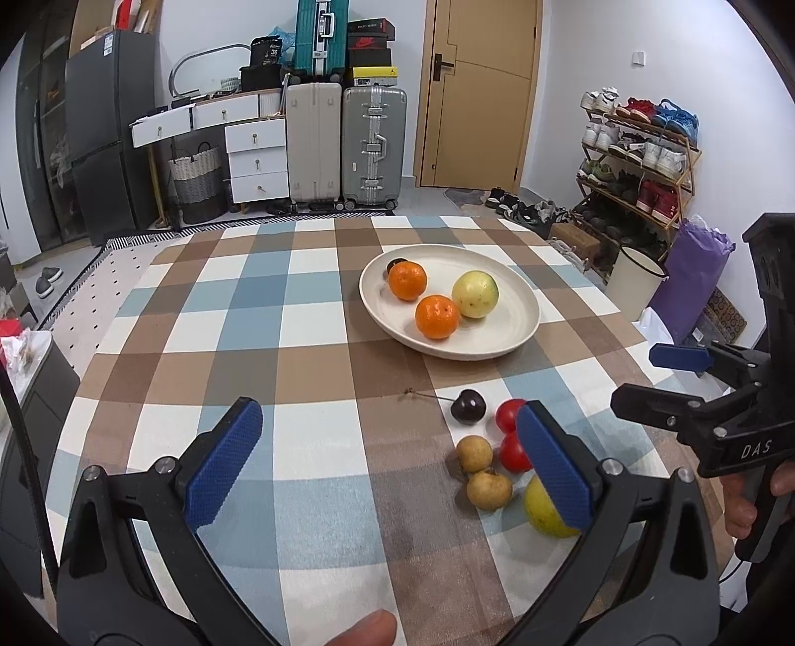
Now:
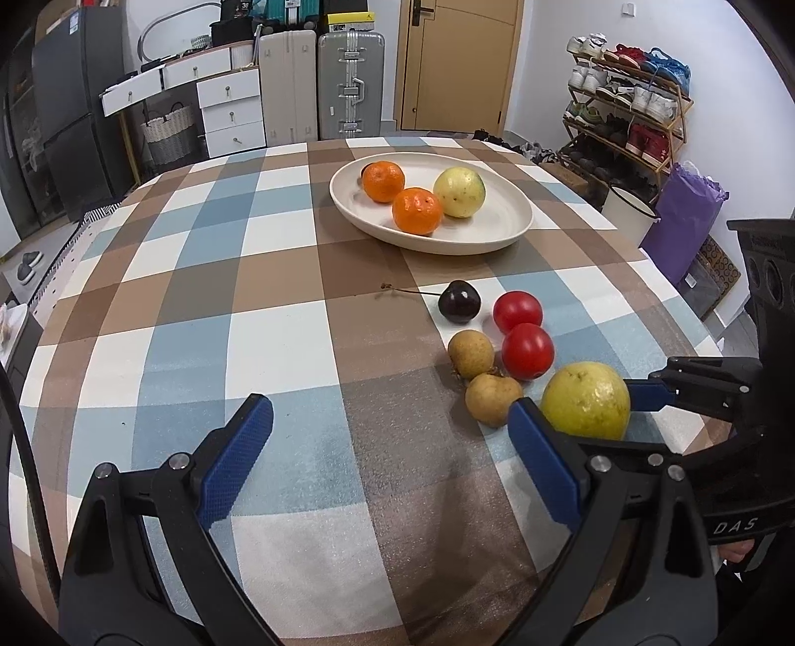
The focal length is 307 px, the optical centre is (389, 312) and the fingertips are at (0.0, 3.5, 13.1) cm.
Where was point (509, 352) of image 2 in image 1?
[505, 451]
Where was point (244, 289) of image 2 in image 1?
[284, 382]
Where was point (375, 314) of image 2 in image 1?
[397, 415]
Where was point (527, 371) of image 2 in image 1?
[518, 468]
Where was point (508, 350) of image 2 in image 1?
[504, 450]
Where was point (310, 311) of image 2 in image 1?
[342, 408]
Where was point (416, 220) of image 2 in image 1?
[435, 327]
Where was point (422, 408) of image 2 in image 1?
[433, 495]
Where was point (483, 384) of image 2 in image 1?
[481, 481]
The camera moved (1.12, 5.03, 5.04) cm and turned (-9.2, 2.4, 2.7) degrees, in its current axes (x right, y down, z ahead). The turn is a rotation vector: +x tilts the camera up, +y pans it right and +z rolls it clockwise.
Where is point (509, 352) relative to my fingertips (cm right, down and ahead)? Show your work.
In image 1: (505, 451)
Lens distortion: too large to triangulate
Estimated depth ≈ 20.1 cm
Right of the camera ≈ 8.4 cm
Down from the camera ≈ 2.8 cm
From the fingertips = (right, down, depth) - fingertips = (8.4, 2.8, 20.1) - (0.0, 3.5, 13.1) = (8.4, -0.7, 7.0) cm
Would the fingertips close on that exact spot? no
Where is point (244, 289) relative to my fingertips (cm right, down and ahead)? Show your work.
In image 1: (284, 382)
Lens distortion: too large to triangulate
Estimated depth ≈ 25.4 cm
Right of the camera ≈ -13.1 cm
Down from the camera ≈ -2.0 cm
From the fingertips = (right, down, depth) - fingertips = (-13.1, -2.0, 25.4) - (0.0, 3.5, 13.1) = (-13.1, -5.5, 12.3) cm
Would the fingertips close on that exact spot? no
